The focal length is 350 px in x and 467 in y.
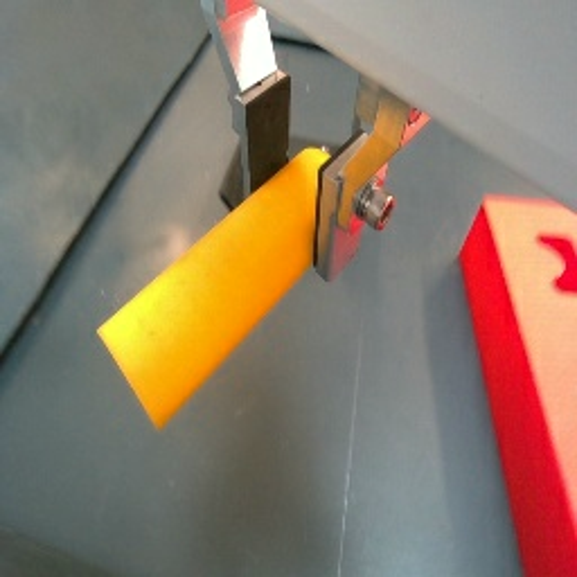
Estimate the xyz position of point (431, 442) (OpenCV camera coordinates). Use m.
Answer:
(0.099, 0.076, 0.230)

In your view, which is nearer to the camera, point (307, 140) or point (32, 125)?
point (32, 125)

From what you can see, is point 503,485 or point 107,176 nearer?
point 503,485

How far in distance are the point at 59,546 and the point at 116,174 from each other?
0.814 feet

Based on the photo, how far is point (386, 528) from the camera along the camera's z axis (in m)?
0.206

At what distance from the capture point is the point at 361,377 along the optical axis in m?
0.252

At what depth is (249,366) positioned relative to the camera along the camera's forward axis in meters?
0.255

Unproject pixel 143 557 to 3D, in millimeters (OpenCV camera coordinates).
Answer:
(-78, 114, 196)

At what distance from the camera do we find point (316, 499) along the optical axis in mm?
213

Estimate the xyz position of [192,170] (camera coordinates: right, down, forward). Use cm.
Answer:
(-9.1, -9.0, 35.8)

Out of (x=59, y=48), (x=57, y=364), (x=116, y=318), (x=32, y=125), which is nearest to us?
(x=116, y=318)

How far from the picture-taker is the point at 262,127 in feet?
0.497

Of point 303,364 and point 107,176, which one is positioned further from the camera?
point 107,176

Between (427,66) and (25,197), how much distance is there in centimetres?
31.8

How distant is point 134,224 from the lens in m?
0.321

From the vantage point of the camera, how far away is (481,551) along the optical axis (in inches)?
7.91

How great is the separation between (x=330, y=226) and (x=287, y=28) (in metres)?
0.433

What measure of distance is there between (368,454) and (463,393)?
79mm

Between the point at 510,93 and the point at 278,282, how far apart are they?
0.323ft

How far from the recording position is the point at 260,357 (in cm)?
25.9

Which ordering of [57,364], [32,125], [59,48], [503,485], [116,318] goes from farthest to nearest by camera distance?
[59,48]
[32,125]
[57,364]
[503,485]
[116,318]

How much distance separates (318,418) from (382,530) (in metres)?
0.062

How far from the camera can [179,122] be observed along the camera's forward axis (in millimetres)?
398
